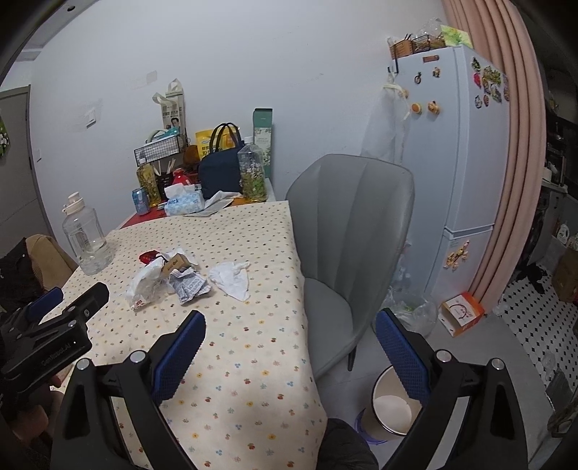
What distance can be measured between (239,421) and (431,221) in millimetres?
1111

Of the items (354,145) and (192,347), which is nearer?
(192,347)

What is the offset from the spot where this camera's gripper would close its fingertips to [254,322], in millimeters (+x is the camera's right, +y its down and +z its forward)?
(-54, 78, 196)

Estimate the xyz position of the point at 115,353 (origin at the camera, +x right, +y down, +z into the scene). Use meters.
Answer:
(-0.288, 0.176, 0.254)

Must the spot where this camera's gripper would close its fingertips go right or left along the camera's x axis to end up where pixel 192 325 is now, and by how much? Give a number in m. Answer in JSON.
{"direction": "left", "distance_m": 0.047}

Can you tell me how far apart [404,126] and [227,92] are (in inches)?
35.55

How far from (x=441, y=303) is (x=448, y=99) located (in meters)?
1.097

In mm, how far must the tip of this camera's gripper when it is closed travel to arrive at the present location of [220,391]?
192

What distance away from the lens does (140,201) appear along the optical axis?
764 mm

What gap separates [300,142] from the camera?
1080 millimetres

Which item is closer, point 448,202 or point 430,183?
point 448,202

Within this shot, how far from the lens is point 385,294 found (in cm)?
54.5

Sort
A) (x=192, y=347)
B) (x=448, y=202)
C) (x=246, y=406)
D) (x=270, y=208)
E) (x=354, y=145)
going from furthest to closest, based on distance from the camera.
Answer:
(x=354, y=145)
(x=448, y=202)
(x=270, y=208)
(x=246, y=406)
(x=192, y=347)

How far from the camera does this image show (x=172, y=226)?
65.3 centimetres

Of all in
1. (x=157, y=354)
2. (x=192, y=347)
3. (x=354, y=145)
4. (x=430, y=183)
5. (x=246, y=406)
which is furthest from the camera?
(x=354, y=145)

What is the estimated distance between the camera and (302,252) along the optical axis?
2.747 feet

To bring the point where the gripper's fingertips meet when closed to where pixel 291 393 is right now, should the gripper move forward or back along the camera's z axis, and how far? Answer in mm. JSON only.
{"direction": "forward", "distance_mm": 95}

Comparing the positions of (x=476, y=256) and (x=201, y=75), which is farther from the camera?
(x=476, y=256)

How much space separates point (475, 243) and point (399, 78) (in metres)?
0.973

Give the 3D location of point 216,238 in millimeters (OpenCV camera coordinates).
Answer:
(-190, -26, 565)

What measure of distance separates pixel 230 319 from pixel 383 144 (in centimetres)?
118.8

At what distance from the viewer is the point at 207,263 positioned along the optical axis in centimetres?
46.8

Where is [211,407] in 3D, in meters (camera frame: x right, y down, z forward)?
(-0.093, 0.192, 0.205)

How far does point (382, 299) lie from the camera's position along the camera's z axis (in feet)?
1.806

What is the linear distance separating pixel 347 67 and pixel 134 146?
1.241m

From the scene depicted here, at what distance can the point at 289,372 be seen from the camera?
250 mm

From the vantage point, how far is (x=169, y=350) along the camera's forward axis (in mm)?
74
